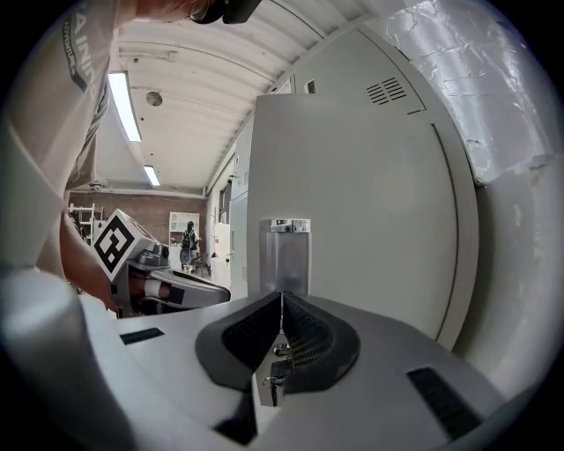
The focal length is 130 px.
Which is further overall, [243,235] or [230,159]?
[230,159]

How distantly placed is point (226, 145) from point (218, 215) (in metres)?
2.107

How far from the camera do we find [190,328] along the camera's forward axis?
0.048 metres

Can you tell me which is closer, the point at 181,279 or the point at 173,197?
the point at 181,279

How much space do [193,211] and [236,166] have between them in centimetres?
399.3

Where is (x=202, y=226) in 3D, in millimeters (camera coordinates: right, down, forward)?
(-2618, 34, 3893)

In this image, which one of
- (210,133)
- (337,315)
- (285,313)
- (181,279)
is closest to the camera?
(337,315)

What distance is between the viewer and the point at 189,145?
2030 millimetres

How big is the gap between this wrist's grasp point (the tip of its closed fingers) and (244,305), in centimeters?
3.2

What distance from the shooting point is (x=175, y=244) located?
3.459 meters

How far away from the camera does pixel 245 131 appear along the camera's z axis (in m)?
0.679

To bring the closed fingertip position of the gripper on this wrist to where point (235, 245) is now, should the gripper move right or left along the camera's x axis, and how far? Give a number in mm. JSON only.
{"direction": "left", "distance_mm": 247}

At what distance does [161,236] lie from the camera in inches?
129.76

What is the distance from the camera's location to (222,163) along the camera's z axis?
8.687 ft

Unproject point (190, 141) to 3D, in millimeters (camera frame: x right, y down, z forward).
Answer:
(-1722, -1566, 1927)

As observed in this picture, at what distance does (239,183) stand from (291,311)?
0.694m

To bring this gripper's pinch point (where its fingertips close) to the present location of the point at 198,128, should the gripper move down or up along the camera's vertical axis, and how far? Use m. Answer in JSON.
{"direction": "up", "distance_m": 1.642}

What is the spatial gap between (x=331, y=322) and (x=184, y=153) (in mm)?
3428

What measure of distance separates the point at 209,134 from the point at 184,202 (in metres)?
2.711

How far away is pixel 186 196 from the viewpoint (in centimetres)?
365.9

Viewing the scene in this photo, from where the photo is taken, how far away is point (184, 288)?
0.125m

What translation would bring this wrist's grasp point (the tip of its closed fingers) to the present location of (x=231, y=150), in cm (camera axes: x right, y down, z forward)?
(-97.7, -147.3, 210.4)

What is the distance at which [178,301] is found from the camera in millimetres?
116

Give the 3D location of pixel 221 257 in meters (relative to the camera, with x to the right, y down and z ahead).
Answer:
(-0.869, 0.447, 1.741)

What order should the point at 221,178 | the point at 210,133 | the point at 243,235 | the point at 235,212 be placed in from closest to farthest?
1. the point at 243,235
2. the point at 235,212
3. the point at 210,133
4. the point at 221,178

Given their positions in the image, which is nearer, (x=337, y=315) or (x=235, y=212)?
(x=337, y=315)

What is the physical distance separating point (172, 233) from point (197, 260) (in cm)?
118.9
